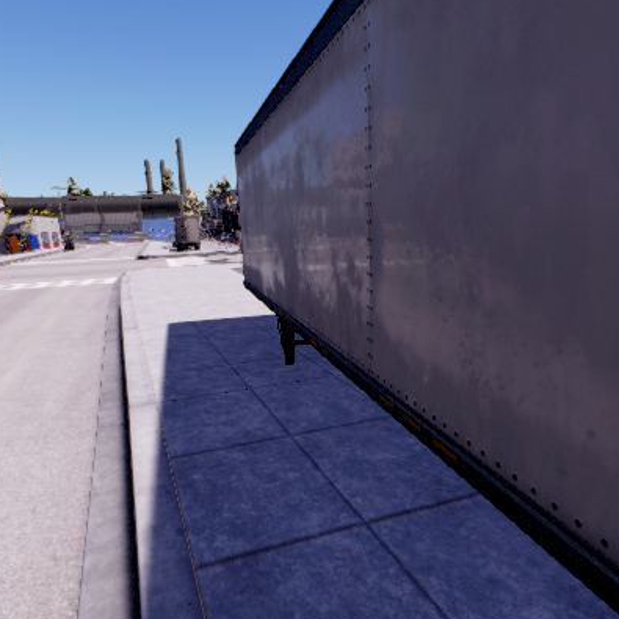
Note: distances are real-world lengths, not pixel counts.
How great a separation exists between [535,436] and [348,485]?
2463mm

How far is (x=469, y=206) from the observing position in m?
2.31

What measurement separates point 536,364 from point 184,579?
2.49 m

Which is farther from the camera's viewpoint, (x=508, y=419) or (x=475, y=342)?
(x=475, y=342)

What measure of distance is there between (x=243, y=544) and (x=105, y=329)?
1068 centimetres

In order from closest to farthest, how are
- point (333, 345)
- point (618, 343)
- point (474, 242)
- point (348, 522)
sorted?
point (618, 343), point (474, 242), point (348, 522), point (333, 345)

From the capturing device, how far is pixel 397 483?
4.11 m

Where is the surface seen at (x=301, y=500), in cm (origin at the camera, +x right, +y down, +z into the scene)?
(-6, 155, 391)

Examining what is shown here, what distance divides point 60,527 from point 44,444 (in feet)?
6.70

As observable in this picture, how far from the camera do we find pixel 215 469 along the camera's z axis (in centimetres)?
451

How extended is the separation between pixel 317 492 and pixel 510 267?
2.71 m

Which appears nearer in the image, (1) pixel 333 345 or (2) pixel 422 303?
(2) pixel 422 303

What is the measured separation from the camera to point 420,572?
118 inches

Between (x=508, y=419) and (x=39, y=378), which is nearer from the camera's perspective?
(x=508, y=419)

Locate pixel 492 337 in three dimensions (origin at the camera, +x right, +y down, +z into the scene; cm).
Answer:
(81, 13, 218)

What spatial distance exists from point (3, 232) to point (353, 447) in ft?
252

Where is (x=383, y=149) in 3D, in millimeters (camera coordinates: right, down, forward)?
(462, -977, 3224)

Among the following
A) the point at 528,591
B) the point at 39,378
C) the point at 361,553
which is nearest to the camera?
the point at 528,591

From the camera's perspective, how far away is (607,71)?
156 centimetres

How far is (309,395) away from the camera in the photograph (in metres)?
6.42

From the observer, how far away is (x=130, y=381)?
7.29 meters

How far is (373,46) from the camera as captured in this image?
3.27 m

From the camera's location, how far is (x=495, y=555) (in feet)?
10.3
